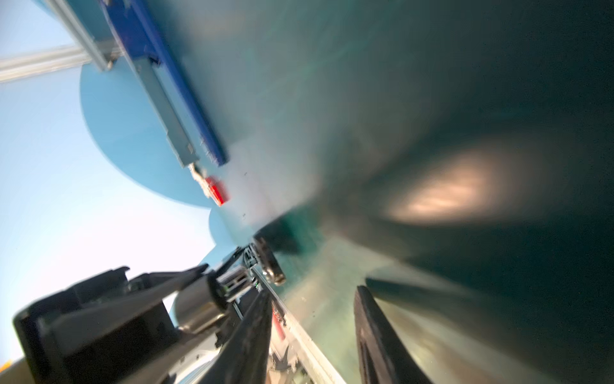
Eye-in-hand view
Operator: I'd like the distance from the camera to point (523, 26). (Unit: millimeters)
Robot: About 26 millimeters.
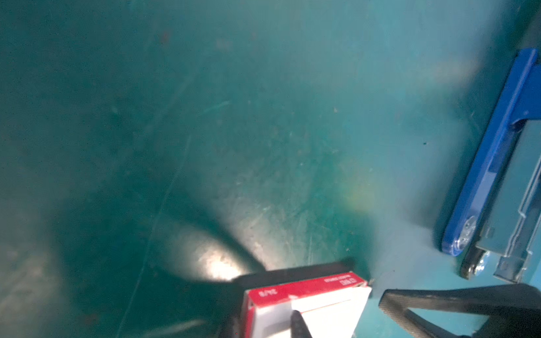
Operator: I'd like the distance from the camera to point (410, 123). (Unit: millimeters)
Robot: About 126 millimeters.
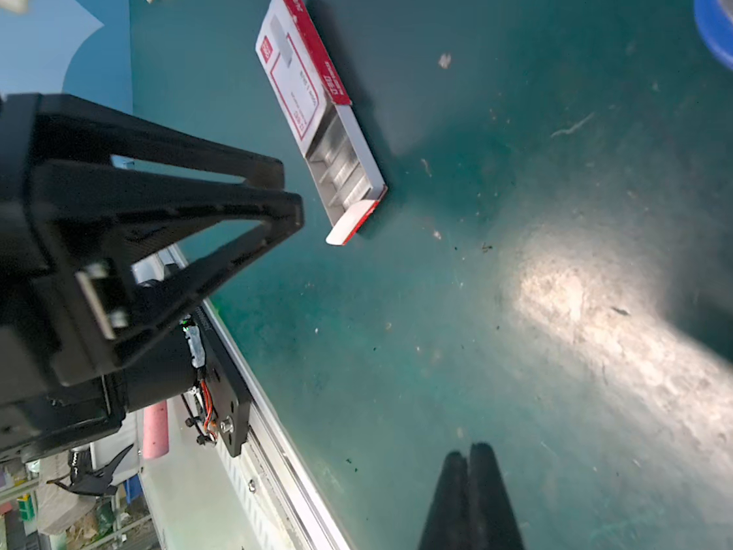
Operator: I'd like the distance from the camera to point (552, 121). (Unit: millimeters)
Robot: About 122 millimeters.
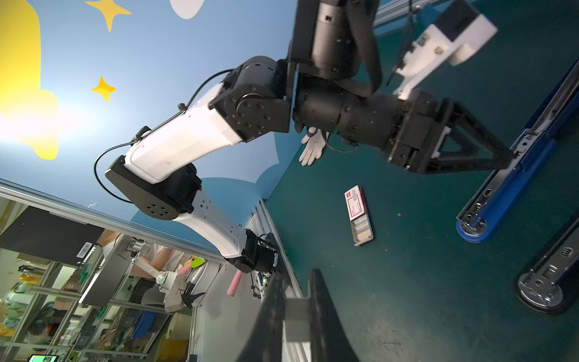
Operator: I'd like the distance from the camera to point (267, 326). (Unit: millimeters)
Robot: About 63 millimeters.
